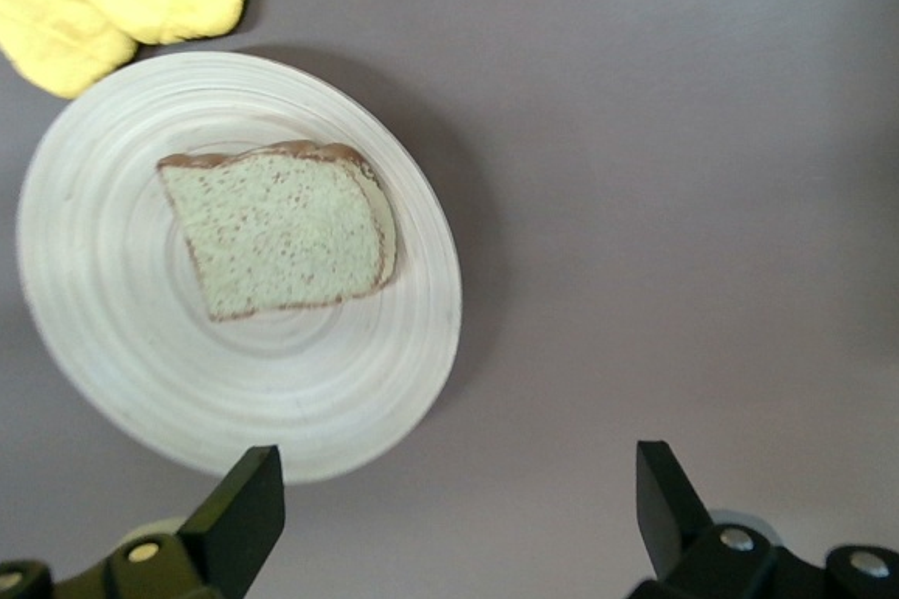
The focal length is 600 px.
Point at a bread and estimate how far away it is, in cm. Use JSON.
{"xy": [286, 224], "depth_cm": 38.9}
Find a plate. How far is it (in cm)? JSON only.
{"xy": [331, 384], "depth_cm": 44.0}
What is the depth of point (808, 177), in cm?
38.6
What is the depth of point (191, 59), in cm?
35.6
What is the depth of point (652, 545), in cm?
13.3
